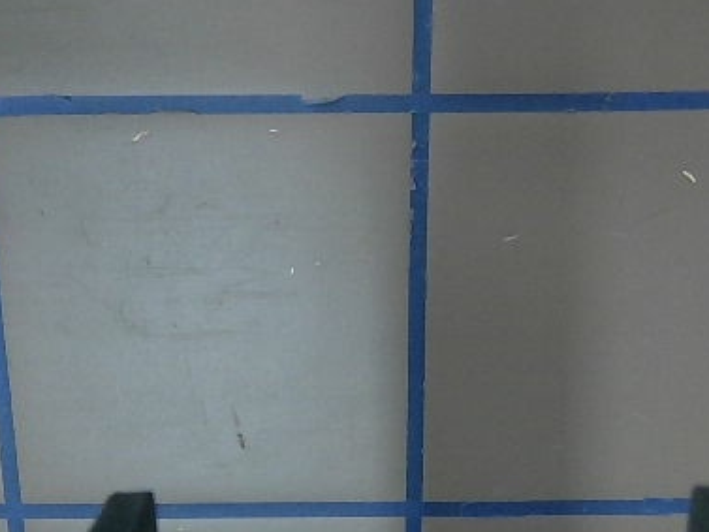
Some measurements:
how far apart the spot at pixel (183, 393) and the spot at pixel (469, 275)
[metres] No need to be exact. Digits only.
0.18

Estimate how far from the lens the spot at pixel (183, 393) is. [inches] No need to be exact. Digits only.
20

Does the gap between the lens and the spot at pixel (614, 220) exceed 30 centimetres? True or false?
true

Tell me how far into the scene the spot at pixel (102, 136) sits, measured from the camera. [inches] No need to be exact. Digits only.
19

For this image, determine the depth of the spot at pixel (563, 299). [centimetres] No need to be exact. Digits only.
49

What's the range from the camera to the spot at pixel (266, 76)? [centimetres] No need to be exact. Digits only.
47

